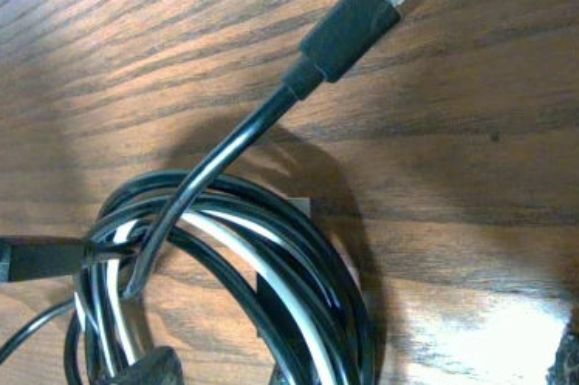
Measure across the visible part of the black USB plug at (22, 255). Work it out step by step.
True span ≈ 1.1 cm
Opposite edges: (22, 281), (23, 237)
Apparent span = √((23 − 22)² + (281 − 237)²) = 44 px
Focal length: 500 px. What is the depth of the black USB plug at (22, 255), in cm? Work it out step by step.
Distance = focal length × true span ÷ apparent span = 500 × 1.1 ÷ 44 = 12.5 cm
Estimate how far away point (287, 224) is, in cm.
11.4
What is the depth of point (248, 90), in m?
0.130
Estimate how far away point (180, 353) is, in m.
0.168
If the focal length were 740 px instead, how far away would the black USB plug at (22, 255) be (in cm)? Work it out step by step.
Distance = focal length × true span ÷ apparent span = 740 × 1.1 ÷ 44 = 18.5 cm
